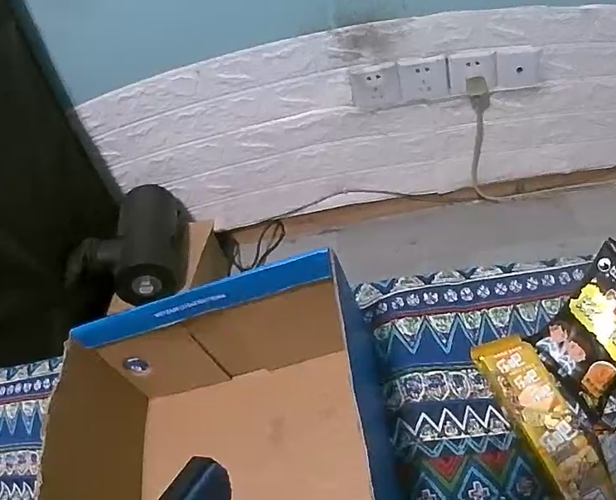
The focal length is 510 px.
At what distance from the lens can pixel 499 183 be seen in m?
1.007

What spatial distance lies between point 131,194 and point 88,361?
2.149ft

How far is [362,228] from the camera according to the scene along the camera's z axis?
3.452 feet

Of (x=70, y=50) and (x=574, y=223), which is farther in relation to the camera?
(x=574, y=223)

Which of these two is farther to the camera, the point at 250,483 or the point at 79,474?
the point at 250,483

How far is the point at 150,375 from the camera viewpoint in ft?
1.385

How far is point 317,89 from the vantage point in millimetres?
874

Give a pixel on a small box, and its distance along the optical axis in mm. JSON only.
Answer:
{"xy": [204, 257], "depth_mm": 992}

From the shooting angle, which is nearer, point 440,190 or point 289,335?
point 289,335

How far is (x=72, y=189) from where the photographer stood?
0.858 m

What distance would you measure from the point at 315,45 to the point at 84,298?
1.937ft

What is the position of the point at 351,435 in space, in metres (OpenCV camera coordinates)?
(0.029, 0.138, 0.360)

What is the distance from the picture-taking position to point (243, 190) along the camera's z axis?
1037 mm

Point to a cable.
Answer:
(478, 132)

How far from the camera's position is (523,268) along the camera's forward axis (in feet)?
1.335

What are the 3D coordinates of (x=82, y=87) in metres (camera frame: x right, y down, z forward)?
(-0.432, -0.307, 0.854)

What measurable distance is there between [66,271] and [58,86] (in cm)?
34.2

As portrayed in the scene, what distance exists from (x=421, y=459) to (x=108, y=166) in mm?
883

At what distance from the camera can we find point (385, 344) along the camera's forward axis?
0.393 m
